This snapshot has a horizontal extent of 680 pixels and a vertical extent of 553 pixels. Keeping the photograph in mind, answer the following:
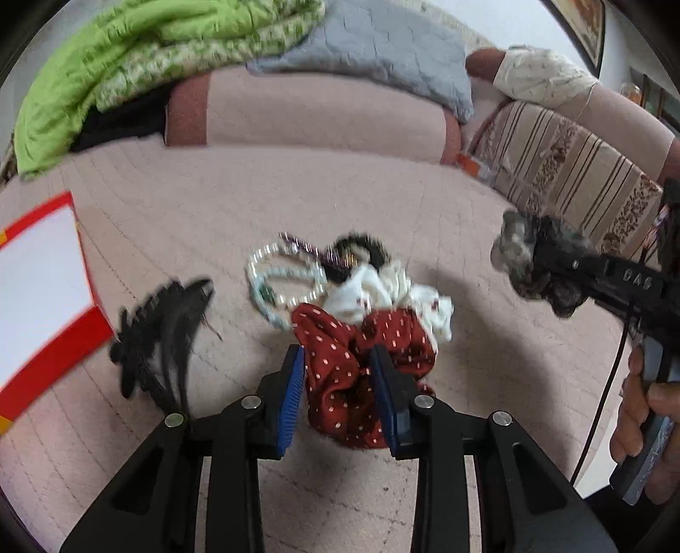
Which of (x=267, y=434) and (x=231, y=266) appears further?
(x=231, y=266)

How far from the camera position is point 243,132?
45.5cm

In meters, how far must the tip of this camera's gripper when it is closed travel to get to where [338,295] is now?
0.045

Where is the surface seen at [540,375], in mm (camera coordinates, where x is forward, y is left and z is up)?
(191, -202, -90)

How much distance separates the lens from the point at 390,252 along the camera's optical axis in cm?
28.0

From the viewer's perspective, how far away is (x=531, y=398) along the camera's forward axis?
0.560ft

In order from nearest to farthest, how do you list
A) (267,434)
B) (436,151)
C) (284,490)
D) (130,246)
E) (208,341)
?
(267,434) → (284,490) → (208,341) → (130,246) → (436,151)

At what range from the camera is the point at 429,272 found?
0.269 meters

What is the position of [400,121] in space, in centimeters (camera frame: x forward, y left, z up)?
(55.8, -15.8, 41.4)

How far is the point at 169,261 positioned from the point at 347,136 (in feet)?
1.652

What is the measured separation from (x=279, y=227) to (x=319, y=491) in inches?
9.36

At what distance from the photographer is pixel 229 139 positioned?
452 millimetres

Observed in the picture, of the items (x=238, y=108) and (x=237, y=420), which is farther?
(x=238, y=108)

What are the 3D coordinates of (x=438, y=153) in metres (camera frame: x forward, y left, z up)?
(0.645, -0.290, 0.379)

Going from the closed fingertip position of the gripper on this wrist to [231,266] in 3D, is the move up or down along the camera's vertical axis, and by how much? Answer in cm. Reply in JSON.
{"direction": "up", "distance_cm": 5.1}

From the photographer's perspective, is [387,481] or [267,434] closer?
[267,434]

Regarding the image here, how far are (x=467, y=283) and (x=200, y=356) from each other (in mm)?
271

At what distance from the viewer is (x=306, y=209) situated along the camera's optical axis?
30.3 centimetres

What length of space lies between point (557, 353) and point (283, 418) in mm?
316

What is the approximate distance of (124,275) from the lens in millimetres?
171

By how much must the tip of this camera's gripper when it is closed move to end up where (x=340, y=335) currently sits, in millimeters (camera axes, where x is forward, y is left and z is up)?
(-4, -1, 10)

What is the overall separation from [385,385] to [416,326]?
5.2 cm

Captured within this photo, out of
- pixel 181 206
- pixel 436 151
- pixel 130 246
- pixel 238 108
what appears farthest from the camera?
pixel 436 151

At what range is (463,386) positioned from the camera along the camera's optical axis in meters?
0.173

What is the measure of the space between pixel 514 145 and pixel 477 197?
0.266 meters

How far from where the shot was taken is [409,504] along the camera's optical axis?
10.6 cm

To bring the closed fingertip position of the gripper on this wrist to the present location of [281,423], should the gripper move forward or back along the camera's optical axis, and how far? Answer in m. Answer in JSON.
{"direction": "back", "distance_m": 0.061}
